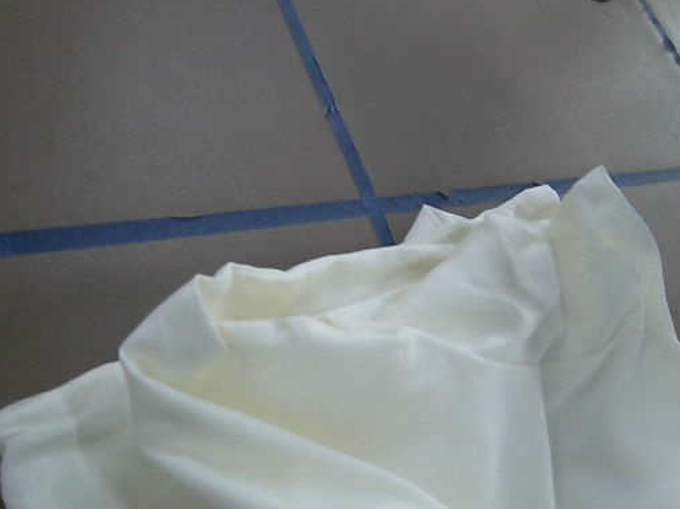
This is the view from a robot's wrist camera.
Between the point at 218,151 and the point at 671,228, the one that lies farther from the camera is the point at 671,228.
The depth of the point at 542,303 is 0.312 metres.
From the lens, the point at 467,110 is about 0.387 metres away.
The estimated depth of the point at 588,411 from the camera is 0.303 metres.
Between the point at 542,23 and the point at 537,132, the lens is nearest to the point at 537,132.
